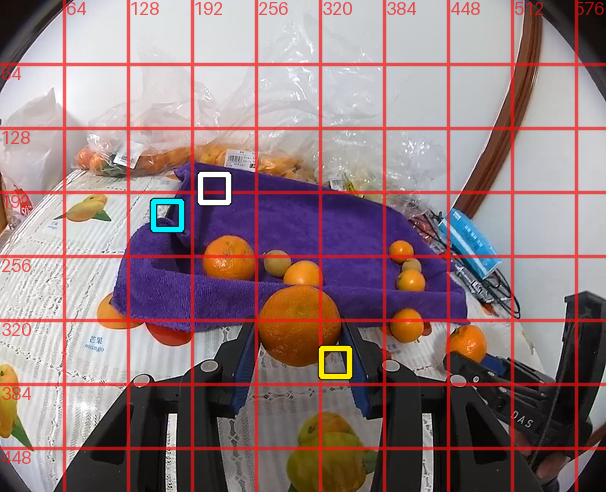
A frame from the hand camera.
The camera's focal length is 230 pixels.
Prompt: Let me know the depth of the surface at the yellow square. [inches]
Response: 7

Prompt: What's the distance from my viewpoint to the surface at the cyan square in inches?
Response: 7

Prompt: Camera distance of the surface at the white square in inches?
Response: 11

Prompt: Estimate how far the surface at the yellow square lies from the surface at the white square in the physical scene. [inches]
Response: 10

